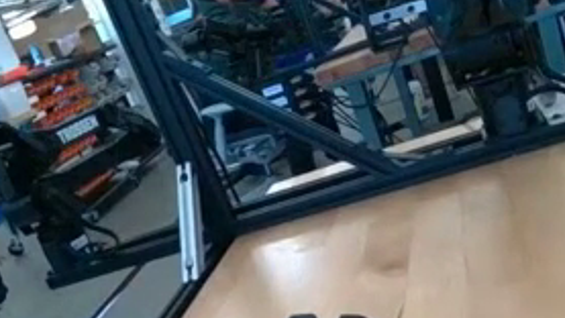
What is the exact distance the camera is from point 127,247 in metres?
0.883

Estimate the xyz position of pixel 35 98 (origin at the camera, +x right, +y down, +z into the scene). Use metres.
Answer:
(-1.830, -0.436, 4.904)

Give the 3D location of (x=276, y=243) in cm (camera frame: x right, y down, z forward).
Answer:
(-0.7, 9.6, 73.7)

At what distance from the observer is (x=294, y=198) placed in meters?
0.810

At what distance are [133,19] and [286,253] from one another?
0.320m

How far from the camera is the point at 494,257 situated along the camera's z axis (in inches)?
20.21

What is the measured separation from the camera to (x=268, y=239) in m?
0.762

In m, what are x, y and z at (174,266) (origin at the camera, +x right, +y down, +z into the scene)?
(-0.144, 0.143, 0.864)

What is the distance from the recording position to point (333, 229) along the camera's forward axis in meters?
0.711

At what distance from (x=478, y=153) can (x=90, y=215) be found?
580 millimetres

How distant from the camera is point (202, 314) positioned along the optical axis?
0.623 m

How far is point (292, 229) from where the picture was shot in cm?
76.2

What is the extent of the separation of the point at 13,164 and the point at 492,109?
0.631 metres

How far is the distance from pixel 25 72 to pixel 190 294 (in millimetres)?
4656

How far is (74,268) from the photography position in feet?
2.927

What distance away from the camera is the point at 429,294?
495 mm

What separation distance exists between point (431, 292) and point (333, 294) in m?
0.093

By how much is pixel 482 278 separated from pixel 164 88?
0.450m
